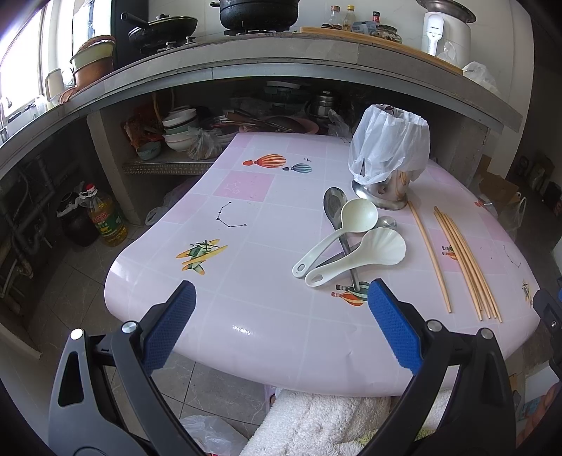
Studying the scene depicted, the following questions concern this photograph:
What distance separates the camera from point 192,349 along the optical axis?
0.175 meters

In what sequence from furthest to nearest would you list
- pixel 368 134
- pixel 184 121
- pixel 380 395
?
pixel 184 121
pixel 368 134
pixel 380 395

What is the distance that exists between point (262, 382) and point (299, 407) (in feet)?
0.156

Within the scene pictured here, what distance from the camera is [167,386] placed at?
0.468 m

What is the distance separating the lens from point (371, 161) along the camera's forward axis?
1.027 feet

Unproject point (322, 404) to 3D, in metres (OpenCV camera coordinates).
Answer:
(0.038, 0.174, 0.148)

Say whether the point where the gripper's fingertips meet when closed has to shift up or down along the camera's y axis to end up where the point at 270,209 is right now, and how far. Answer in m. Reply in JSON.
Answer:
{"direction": "up", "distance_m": 0.056}

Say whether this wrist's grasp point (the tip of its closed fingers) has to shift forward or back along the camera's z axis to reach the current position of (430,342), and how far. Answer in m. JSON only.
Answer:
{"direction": "back", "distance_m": 0.074}

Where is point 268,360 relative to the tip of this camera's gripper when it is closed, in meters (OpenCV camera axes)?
(-0.013, 0.093, 0.040)

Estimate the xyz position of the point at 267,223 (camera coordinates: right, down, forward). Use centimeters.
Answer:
(-2.2, 0.1, 32.6)

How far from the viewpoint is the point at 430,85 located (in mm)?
355

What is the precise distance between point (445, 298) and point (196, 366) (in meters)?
0.690

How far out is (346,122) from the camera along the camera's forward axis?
75.5cm

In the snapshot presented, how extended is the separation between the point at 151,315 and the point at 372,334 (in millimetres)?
201

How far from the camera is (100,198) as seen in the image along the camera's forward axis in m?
0.767

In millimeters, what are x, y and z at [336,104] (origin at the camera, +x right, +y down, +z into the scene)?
(241, -528, 836)

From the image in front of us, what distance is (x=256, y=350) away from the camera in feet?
0.580

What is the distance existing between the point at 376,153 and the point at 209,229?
280mm

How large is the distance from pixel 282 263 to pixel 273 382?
0.478 ft

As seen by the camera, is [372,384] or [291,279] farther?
[291,279]

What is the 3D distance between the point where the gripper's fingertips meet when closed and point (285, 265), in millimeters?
135

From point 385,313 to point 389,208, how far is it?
31.4 centimetres

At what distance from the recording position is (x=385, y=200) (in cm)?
35.9

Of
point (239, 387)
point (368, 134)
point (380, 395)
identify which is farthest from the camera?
point (239, 387)

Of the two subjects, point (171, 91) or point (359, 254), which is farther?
point (171, 91)

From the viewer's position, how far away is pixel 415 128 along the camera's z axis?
0.257 m

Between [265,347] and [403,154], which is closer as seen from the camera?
[265,347]
